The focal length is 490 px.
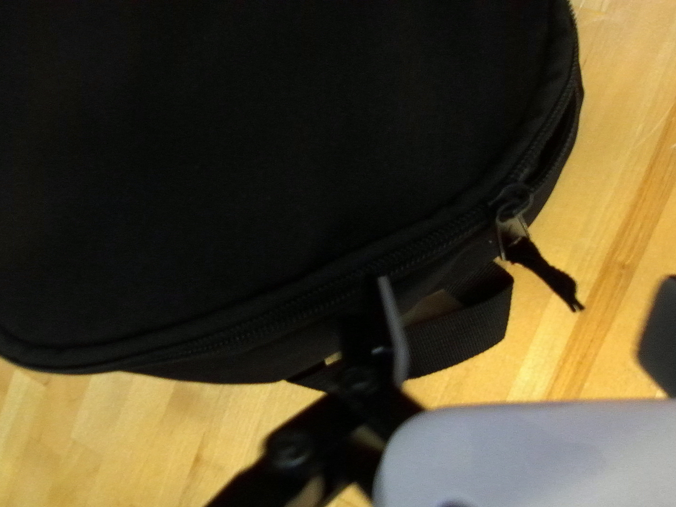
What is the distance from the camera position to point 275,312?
144 mm

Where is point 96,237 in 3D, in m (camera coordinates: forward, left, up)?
(0.157, 0.079, 0.005)

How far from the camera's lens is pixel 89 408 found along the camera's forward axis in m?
0.30

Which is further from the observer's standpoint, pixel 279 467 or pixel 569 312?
pixel 569 312

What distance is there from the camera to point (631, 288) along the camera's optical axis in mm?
238

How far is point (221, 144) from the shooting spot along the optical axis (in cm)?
15.7

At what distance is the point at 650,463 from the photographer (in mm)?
72

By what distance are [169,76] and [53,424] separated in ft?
0.84

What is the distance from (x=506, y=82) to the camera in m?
0.15

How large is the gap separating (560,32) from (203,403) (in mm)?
249

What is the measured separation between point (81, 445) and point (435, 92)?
296 millimetres

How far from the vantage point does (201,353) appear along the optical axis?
147 mm

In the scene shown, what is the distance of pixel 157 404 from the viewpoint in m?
0.29

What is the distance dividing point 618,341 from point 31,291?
0.813 ft

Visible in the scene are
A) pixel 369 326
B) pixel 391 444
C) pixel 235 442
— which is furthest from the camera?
pixel 235 442

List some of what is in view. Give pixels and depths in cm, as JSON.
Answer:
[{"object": "wooden table", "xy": [670, 168], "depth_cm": 23.7}, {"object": "black backpack", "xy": [240, 168], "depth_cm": 15.5}, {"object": "zipper", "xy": [407, 257], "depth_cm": 14.3}]

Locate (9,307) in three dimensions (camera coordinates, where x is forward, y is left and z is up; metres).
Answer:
(0.158, 0.110, -0.018)

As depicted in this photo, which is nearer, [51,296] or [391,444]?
[391,444]
